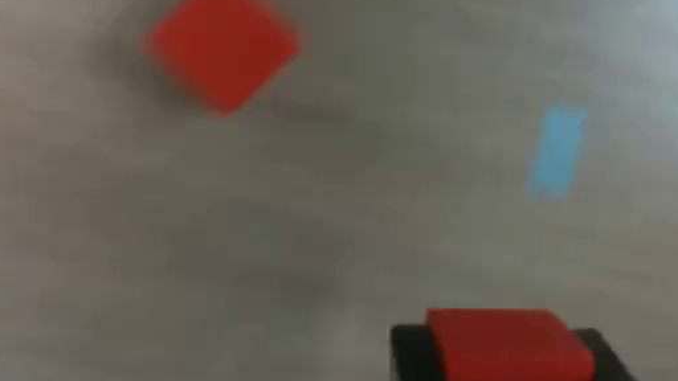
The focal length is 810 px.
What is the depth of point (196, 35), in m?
0.175
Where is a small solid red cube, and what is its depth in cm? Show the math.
Location: (223, 42)
Edge pixels: (183, 0), (263, 83)
Apparent size = √((263 − 183)² + (83 − 0)²) = 115 px
True size ≈ 2.5 cm
Distance from the camera = focal length × true size ÷ apparent size = 810 × 2.5 ÷ 115 = 17.6 cm
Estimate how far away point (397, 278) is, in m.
0.216
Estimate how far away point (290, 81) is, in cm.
20.5
